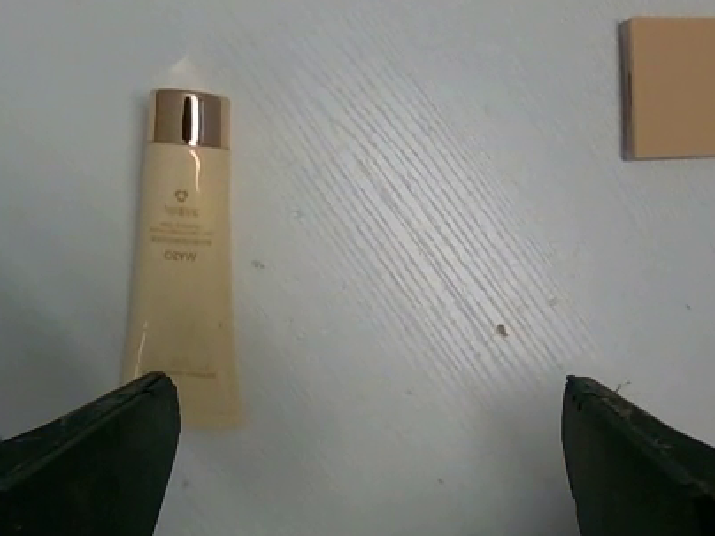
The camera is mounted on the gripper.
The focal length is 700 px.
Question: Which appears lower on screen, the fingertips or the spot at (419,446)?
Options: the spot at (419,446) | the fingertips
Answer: the spot at (419,446)

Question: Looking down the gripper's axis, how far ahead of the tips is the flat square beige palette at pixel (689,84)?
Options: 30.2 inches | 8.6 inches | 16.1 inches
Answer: 8.6 inches

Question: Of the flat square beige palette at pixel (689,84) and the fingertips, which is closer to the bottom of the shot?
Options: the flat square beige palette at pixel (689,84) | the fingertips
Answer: the fingertips

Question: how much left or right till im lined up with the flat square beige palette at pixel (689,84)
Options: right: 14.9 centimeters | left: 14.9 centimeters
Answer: right: 14.9 centimeters

